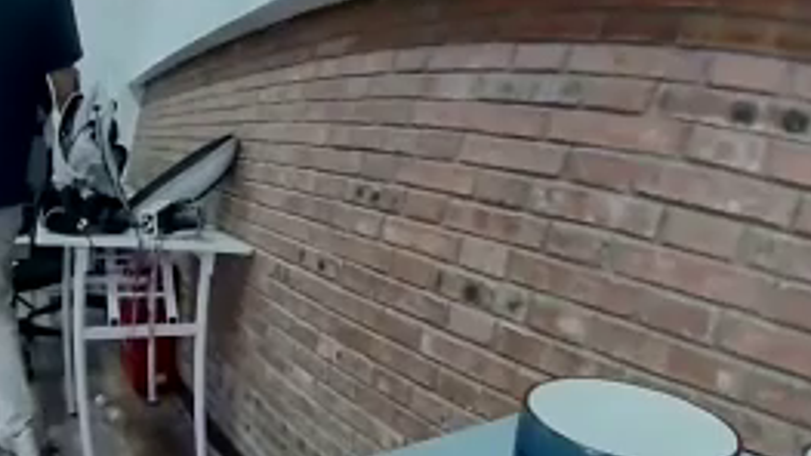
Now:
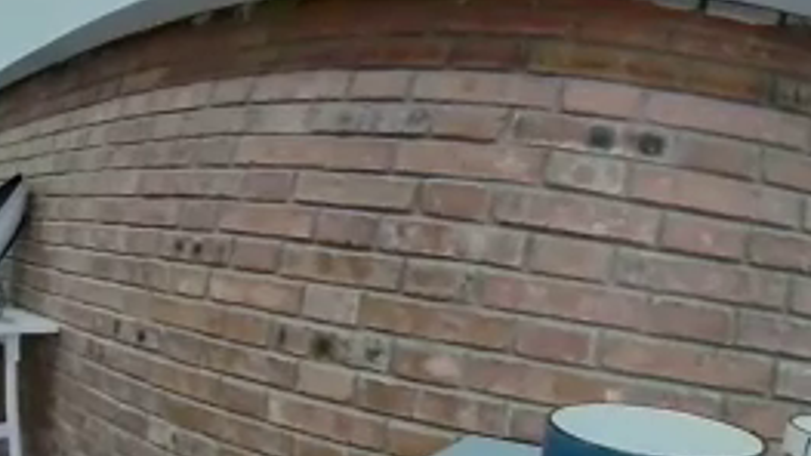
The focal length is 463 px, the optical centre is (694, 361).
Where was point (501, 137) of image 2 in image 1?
[647, 110]
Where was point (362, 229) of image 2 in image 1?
[515, 190]
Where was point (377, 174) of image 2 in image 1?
[531, 140]
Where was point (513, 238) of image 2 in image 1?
[649, 210]
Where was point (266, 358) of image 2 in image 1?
[424, 298]
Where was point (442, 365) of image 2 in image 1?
[571, 323]
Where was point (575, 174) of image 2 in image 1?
[715, 149]
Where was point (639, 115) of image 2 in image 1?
[786, 90]
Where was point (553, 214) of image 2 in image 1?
[690, 188]
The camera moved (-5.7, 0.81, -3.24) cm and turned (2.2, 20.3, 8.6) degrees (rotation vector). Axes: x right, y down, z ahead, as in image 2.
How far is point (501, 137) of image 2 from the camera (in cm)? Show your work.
Same point in image 1: (647, 110)
Lens distortion: too large to triangulate
Depth ≈ 58.6 cm
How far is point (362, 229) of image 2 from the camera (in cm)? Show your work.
Same point in image 1: (515, 190)
Lens distortion: too large to triangulate
Depth ≈ 58.4 cm
